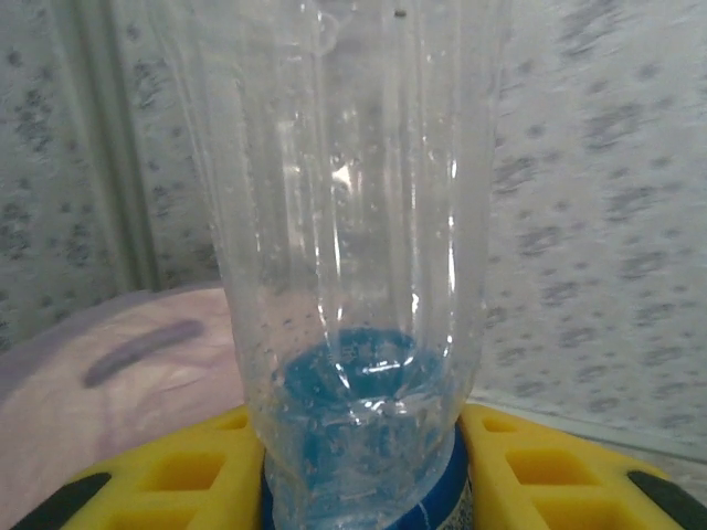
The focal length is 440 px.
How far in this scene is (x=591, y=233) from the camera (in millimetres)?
436

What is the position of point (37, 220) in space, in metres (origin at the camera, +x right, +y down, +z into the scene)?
(-0.260, -0.037, 0.347)

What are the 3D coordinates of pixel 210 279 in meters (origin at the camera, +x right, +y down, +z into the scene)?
(-0.188, 0.018, 0.547)

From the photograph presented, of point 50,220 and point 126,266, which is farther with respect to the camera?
point 126,266

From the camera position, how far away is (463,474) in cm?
7.4

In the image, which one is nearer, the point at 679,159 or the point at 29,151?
the point at 29,151

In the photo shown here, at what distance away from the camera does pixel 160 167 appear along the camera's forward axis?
438mm

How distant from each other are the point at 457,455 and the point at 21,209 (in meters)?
0.381

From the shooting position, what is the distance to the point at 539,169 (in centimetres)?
39.4

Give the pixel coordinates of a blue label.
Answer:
(442,497)

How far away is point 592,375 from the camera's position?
593 mm

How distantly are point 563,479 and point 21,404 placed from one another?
289 millimetres

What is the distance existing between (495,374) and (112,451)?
1.600 ft

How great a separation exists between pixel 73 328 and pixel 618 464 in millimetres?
302

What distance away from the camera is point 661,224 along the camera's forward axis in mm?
418

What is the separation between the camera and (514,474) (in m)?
0.062

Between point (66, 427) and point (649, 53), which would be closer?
point (66, 427)

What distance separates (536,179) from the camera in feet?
1.318
